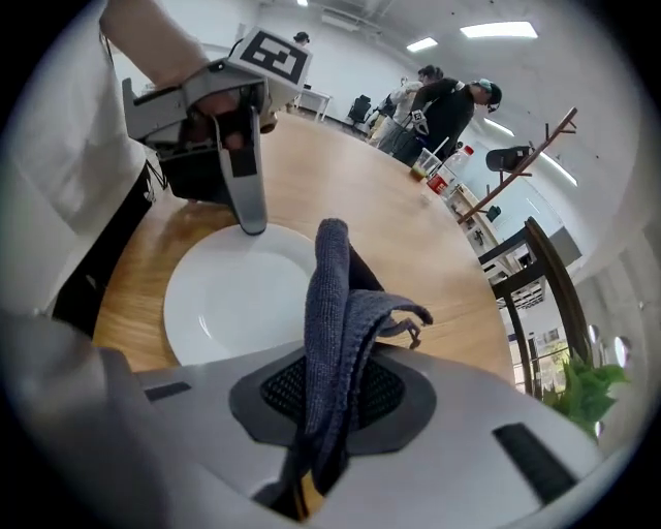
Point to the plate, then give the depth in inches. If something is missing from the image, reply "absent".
(x=231, y=301), 4 inches
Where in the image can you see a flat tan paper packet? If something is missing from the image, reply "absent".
absent
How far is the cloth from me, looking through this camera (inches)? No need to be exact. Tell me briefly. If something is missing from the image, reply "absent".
Estimated at 3 inches.
